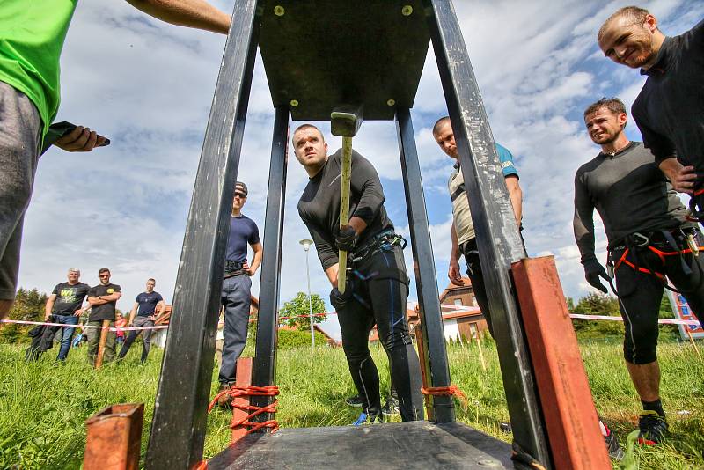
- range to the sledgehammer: 1.69 m.
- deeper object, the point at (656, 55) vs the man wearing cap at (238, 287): The man wearing cap at (238, 287).
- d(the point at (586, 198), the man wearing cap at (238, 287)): 2.59 m.
